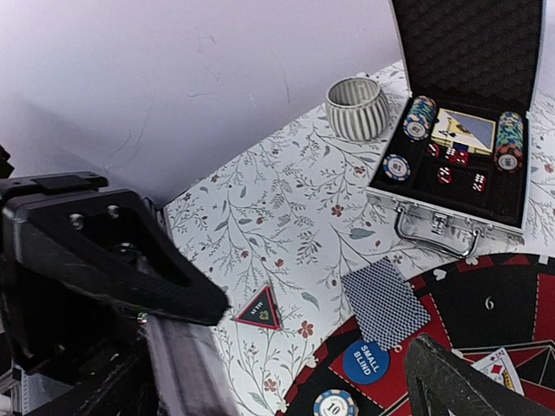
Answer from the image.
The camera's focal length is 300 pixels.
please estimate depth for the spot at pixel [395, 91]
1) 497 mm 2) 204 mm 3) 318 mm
1)

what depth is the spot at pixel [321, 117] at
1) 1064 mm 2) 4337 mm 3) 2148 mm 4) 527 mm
4)

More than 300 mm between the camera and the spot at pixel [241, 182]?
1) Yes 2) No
1)

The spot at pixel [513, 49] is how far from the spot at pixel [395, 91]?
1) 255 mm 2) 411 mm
1)

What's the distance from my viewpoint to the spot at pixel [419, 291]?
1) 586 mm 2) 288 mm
2)

